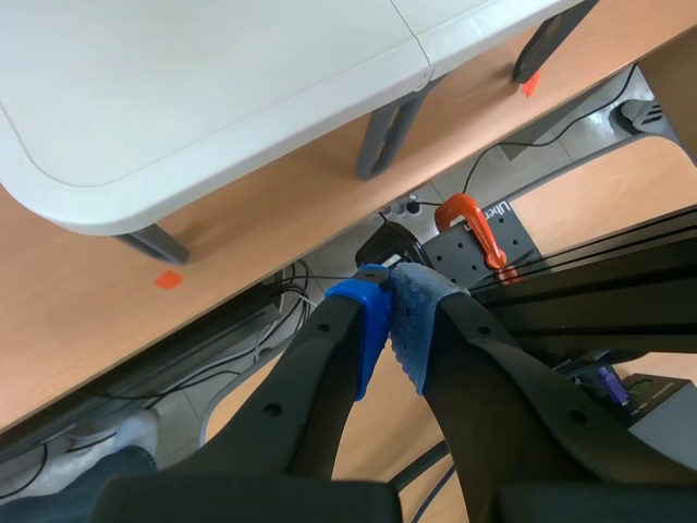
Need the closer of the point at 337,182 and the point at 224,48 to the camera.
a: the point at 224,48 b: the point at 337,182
a: the point at 224,48
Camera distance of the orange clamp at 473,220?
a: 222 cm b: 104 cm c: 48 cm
c: 48 cm
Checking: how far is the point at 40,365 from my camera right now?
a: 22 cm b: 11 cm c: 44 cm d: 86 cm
c: 44 cm
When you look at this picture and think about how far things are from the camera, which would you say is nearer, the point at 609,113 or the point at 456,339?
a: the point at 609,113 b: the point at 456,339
b: the point at 456,339
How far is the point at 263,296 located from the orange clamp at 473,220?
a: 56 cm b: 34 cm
b: 34 cm
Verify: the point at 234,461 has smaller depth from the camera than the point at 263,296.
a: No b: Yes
b: Yes
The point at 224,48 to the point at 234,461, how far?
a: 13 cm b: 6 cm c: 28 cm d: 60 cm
c: 28 cm
